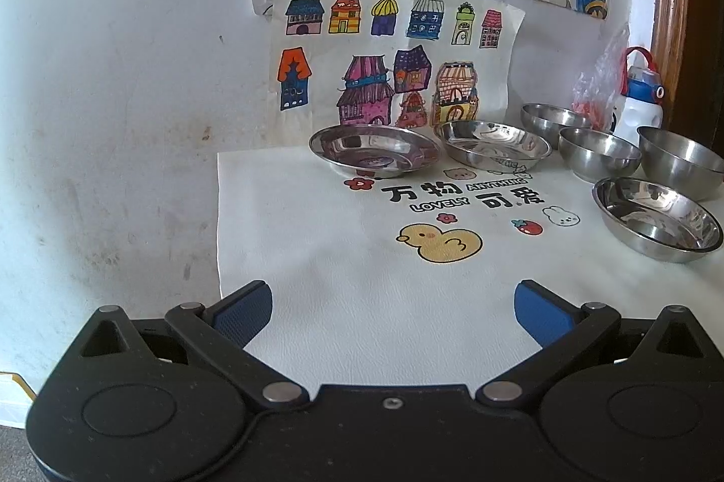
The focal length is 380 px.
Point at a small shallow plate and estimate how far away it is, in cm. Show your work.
Pixel: (362, 149)
Edge pixels: (309, 145), (438, 157)
Size in the image = √((438 − 309)² + (157 − 145)²) = 130 px
Physical size ≈ 15.8 cm
Depth = focal length × physical size ÷ size in the image = 380 × 15.8 ÷ 130 = 46.2 cm
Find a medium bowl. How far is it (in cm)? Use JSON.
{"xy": [678, 163], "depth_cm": 39.1}
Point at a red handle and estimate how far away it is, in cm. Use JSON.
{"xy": [646, 54], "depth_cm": 58.2}
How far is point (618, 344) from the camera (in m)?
0.08
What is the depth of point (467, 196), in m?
0.41
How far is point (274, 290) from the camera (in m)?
0.25
